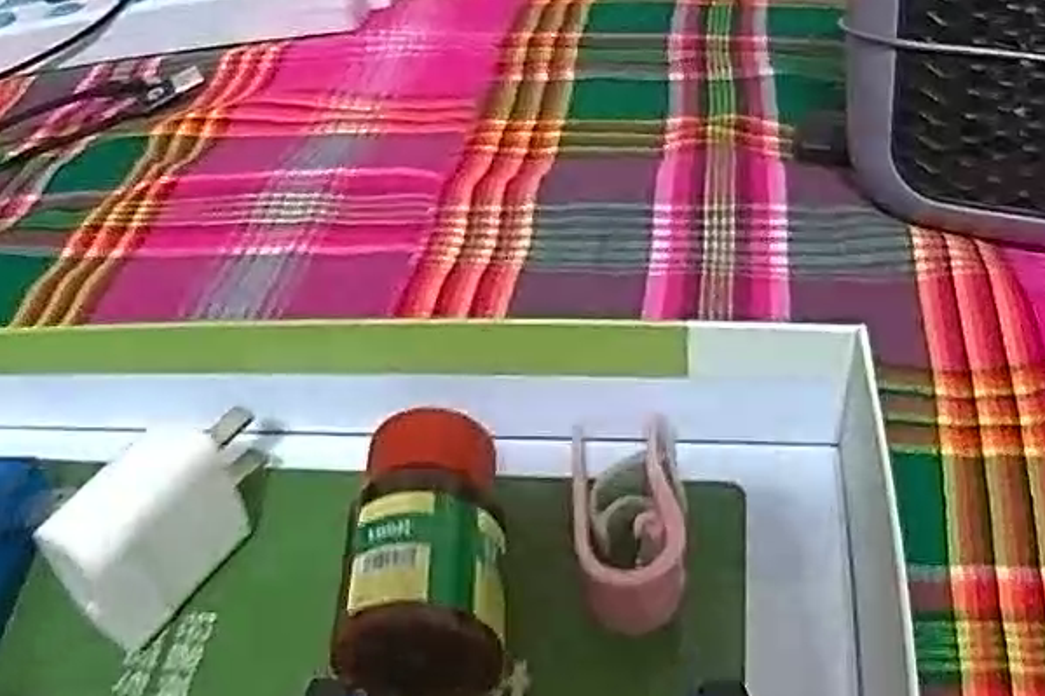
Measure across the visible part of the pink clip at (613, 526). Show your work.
True span ≈ 2.2 cm
Endpoints: (574, 526), (684, 526)
Span in the image = 684 - 574 = 110 px
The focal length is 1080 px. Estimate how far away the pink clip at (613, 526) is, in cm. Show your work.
Depth = focal length * true span / span in the image = 1080 * 2.2 / 110 = 21.6 cm
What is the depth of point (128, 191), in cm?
36.3
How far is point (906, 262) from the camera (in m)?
0.283
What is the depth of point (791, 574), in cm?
21.4
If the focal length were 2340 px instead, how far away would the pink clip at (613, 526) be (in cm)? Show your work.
Depth = focal length * true span / span in the image = 2340 * 2.2 / 110 = 46.8 cm
